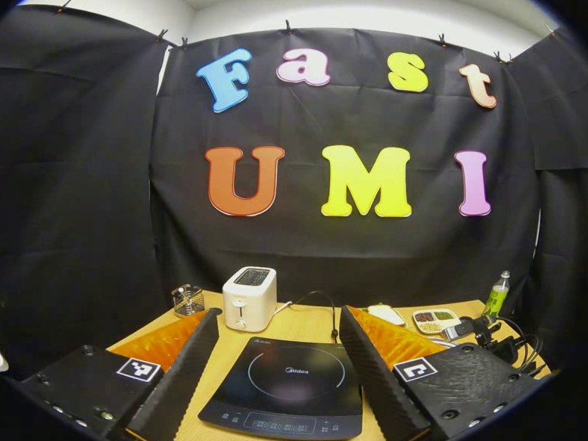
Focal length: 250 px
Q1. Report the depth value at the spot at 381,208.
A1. 84.3 centimeters.

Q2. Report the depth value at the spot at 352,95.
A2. 81.2 centimeters.

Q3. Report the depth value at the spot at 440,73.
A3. 73.5 centimeters.

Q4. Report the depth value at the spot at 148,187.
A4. 82.1 centimeters.

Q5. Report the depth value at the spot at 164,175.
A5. 86.0 centimeters.

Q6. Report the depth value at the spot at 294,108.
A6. 84.6 centimeters.

